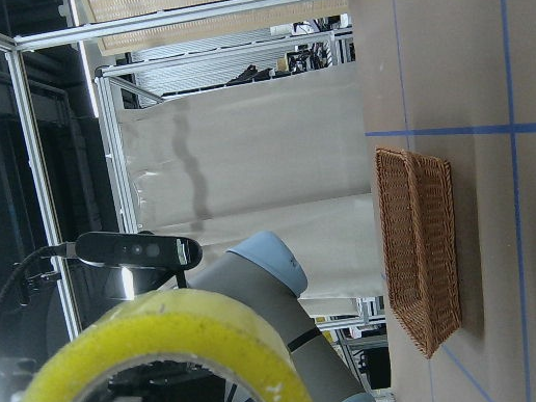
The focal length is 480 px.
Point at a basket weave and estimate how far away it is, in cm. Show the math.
Location: (414, 180)
Edges: (411, 153), (430, 357)
Size in the image = √((430 - 411)² + (357 - 153)²) = 205 px
Real size ≈ 31.8 cm
Depth = focal length · real size / size in the image = 480 · 31.8 / 205 = 74.5 cm
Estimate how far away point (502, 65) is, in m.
0.533
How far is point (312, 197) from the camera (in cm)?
186.8
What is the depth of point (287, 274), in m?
0.474
